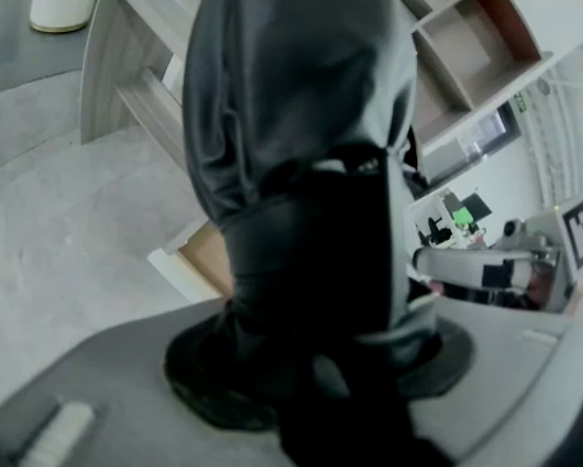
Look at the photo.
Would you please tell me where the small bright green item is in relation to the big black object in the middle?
The bright green item is to the right of the big black object, in the background.
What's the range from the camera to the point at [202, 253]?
0.284 m
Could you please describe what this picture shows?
A large, shiny black object fills the middle of a tilted indoor view, with a grey surface below it, pale wooden furniture behind it, and assorted equipment on the right.
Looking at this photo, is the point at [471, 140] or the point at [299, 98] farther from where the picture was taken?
the point at [471, 140]
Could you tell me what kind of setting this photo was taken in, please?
It was taken indoors, in a room with a light grey floor and shelving.
